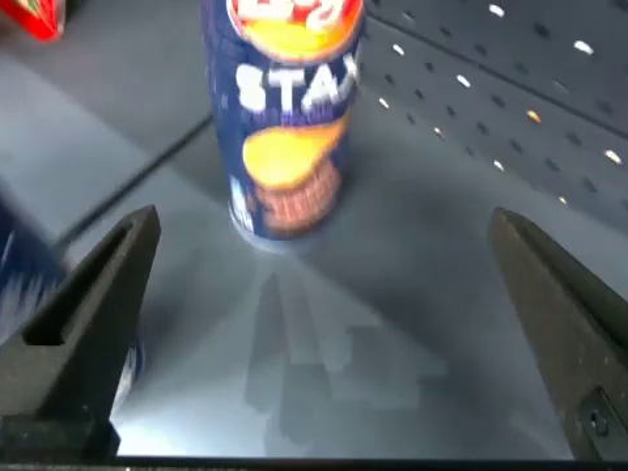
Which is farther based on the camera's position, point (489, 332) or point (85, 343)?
point (489, 332)

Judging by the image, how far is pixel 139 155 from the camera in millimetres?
285

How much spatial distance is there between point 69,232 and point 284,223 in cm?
13.2

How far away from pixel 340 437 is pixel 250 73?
0.165 meters

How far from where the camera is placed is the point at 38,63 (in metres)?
0.323

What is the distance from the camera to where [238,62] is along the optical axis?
14.5 centimetres

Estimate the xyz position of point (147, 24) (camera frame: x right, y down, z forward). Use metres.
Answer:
(-0.139, -0.176, 0.354)

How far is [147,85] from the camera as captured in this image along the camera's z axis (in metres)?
0.318

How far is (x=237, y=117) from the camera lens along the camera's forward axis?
16.9cm

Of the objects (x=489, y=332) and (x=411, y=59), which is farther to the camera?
(x=411, y=59)

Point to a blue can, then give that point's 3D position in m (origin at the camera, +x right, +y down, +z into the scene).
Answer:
(284, 118), at (-0.011, -0.044, 0.165)

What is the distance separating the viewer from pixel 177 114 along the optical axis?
306mm

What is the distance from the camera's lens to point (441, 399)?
0.218 m

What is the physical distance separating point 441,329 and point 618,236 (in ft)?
0.460

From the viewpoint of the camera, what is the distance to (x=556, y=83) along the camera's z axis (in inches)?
9.99

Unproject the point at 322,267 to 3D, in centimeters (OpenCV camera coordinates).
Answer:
(0.5, 1.9, 25.1)

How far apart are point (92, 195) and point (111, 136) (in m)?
0.050
